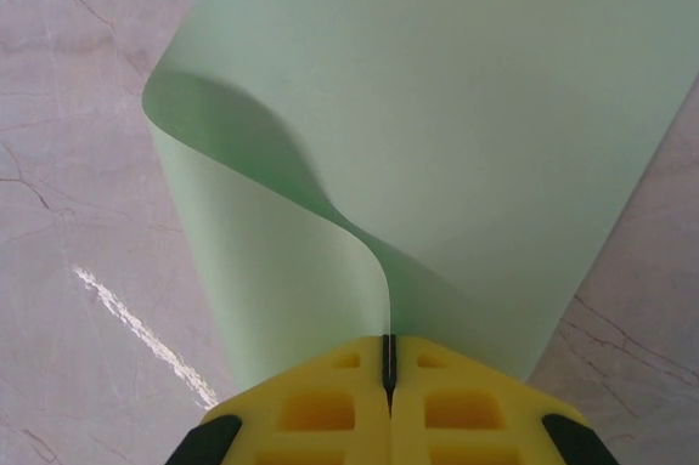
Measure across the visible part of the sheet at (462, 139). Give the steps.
Physical size: about 10.4 cm
Edge pixels: (153, 139), (661, 139)
Size in pixels = 661 - 153 = 508 px
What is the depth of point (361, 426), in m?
0.061
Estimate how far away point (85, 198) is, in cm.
12.0
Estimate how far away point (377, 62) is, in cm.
9.2
